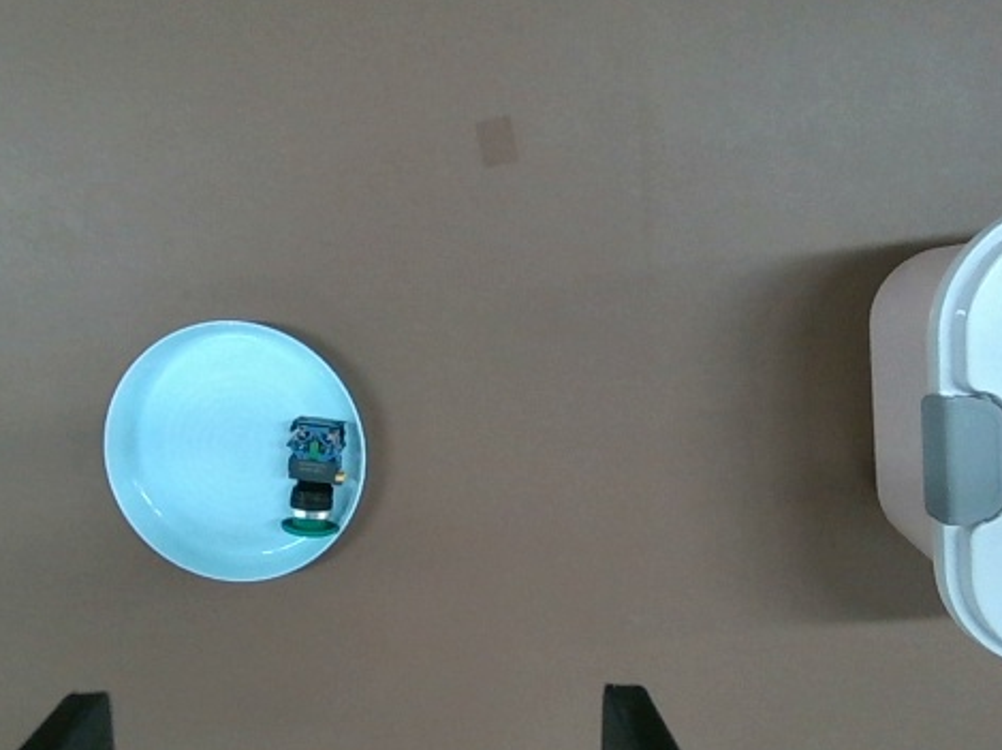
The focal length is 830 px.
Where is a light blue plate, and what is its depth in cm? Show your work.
Location: (206, 407)
Edges: (105, 450), (364, 450)
Size in the image = 364 − 105 = 259 px
Physical size ≈ 18.2 cm
Distance = focal length × physical size / size in the image = 830 × 18.2 / 259 = 58.3 cm
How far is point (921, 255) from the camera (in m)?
0.50
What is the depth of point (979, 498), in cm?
40.1
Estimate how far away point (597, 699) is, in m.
0.59
